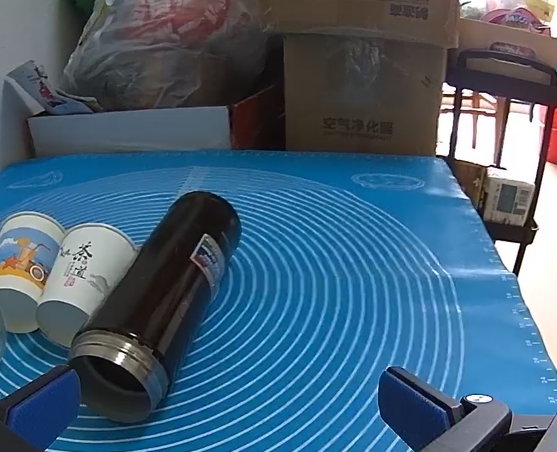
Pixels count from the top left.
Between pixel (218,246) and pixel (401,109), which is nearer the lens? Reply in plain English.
Closer: pixel (218,246)
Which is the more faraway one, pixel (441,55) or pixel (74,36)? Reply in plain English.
Pixel (74,36) is further.
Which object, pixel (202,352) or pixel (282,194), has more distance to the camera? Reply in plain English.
The farther one is pixel (282,194).
